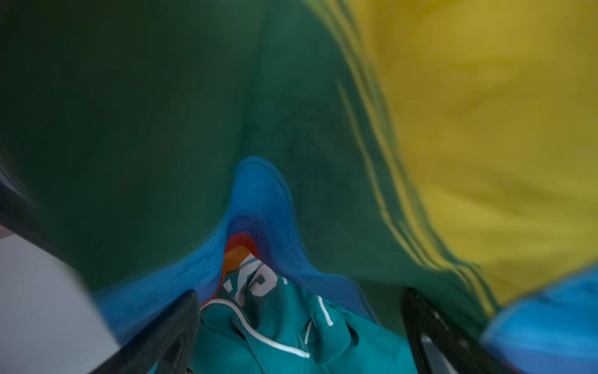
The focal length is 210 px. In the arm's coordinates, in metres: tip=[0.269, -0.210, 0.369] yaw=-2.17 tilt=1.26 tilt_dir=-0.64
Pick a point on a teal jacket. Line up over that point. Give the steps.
Teal jacket: pixel (271, 328)
Going straight down, the gripper lands at: (277, 357)
Gap right in the image ≈ -0.009 m
Gap up in the image ≈ 0.023 m
Image right, in the arm's axes = (cos(yaw), sin(yaw)) = (cos(-2.17), sin(-2.17)) = (-0.564, -0.826)
Image up, in the arm's axes = (-sin(yaw), cos(yaw)) = (0.826, -0.564)
Move = gap right * image right + gap up * image up = -0.009 * (-0.564, -0.826) + 0.023 * (0.826, -0.564) = (0.024, -0.006) m
Target = tip + move = (0.269, -0.210) + (0.024, -0.006) = (0.293, -0.216) m
Length of the move = sqrt(0.024^2 + (-0.006)^2) = 0.025 m
Lined up to begin with (within 0.02 m)? 0.025 >= 0.02, so no
